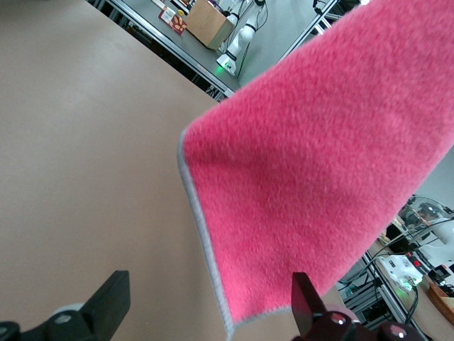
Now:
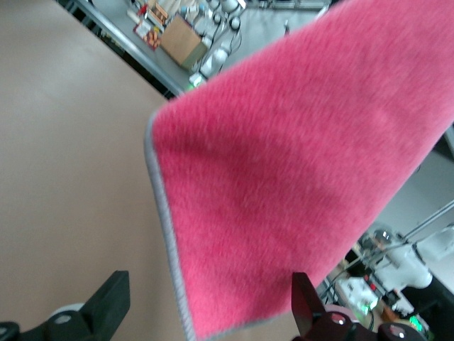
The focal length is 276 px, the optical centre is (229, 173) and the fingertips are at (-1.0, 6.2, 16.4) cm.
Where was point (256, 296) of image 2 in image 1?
[285, 285]
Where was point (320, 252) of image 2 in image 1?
[343, 246]
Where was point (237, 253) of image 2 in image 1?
[265, 248]
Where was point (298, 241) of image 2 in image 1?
[320, 236]
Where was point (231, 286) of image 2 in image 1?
[262, 276]
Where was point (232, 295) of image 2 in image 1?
[263, 284]
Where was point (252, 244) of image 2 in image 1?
[278, 239]
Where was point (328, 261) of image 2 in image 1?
[351, 253]
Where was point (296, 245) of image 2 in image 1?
[319, 240]
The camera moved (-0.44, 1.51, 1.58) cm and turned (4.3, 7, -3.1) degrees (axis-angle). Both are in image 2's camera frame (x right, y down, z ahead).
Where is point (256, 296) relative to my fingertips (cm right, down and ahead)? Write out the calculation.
In image 1: (285, 285)
Lens distortion: small
With the camera's turn undone = (285, 285) rotated by (-4.3, -7, 3.1) degrees = (245, 310)
Disparity in y = 310 - 296 = 14 px
Pixels from centre = 310 - 173 = 137 px
Depth = (focal length × move down - pixels from centre × move ahead) / disparity = (276 × 1.51 - 137 × 1.58) / 14 = (416.76 - 216.46) / 14 = 200.3 / 14 = 14.3 cm
Right of the camera = (x - centre x) × depth / focal length = (256 - 229) × 14.3 / 276 = 1.4 cm
Down from the camera = (y - centre y) × depth / focal length = (296 - 173) × 14.3 / 276 = 6.4 cm
From the fingertips = (right, down, depth) - fingertips = (1.4, 6.4, 14.3) - (-1.0, 6.2, 16.4) = (2.4, 0.2, -2.1) cm
Between the fingers? maybe
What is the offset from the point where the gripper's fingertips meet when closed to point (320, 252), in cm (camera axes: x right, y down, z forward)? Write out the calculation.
In image 1: (343, 246)
Lens distortion: small
With the camera's turn undone = (343, 246) rotated by (-4.3, -7, 3.1) degrees = (303, 270)
Disparity in y = 270 - 252 = 18 px
Pixels from centre = 270 - 173 = 97 px
Depth = (focal length × move down - pixels from centre × move ahead) / disparity = (276 × 1.51 - 97 × 1.58) / 18 = (416.76 - 153.26) / 18 = 263.5 / 18 = 14.6 cm
Right of the camera = (x - centre x) × depth / focal length = (320 - 229) × 14.6 / 276 = 4.8 cm
Down from the camera = (y - centre y) × depth / focal length = (252 - 173) × 14.6 / 276 = 4.2 cm
From the fingertips = (right, down, depth) - fingertips = (4.8, 4.2, 14.6) - (-1.0, 6.2, 16.4) = (5.8, -2.0, -1.8) cm
Between the fingers? no
